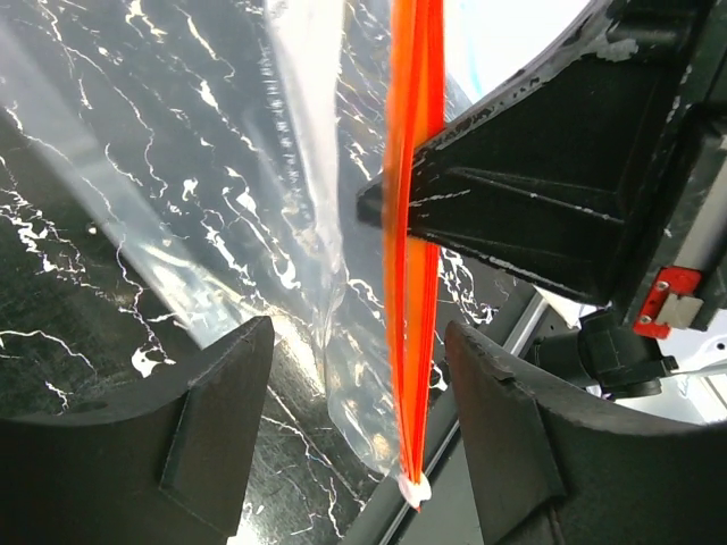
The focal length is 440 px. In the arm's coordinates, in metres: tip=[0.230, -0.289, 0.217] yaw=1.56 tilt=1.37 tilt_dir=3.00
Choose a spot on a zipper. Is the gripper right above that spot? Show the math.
Zipper: pixel (411, 285)
Spot straight below the gripper: (198, 416)
Offset right in the image ≈ 0.010 m
Offset up in the image ≈ 0.014 m
Image right, in the arm's axes = (cos(yaw), sin(yaw)) = (cos(1.56), sin(1.56)) = (0.011, 1.000)
Image up, in the arm's axes = (-sin(yaw), cos(yaw)) = (-1.000, 0.011)
Move = offset right × image right + offset up × image up = 0.010 × (0.011, 1.000) + 0.014 × (-1.000, 0.011) = (-0.014, 0.010) m
Target = tip + move = (0.230, -0.289) + (-0.014, 0.010) = (0.216, -0.279) m
Length of the move = √((-0.014)² + 0.010²) = 0.017 m
Lined up (within 0.02 m)? 0.017 < 0.02, so yes
